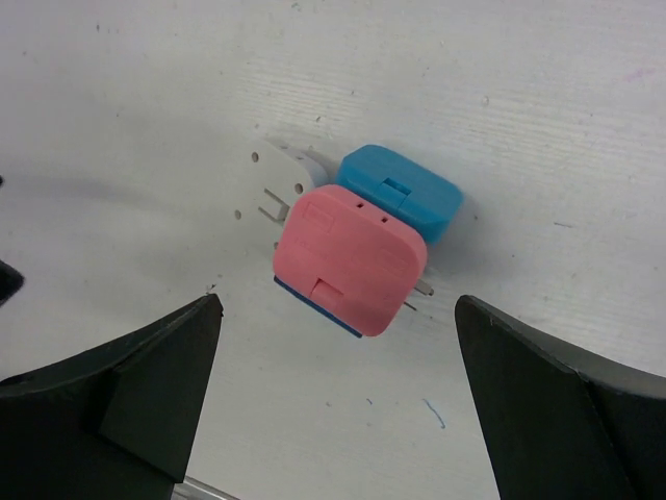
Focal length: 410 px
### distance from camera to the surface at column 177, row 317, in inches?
4.7 in.

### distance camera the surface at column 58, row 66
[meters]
The depth is 0.315 m.

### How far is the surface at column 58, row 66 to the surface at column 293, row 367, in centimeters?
About 29.5 cm apart.

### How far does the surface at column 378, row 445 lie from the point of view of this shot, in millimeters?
Maybe 289 mm.

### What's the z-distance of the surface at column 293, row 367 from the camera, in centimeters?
Estimated at 29.9 cm.

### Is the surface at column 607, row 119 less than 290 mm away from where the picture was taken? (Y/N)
Y

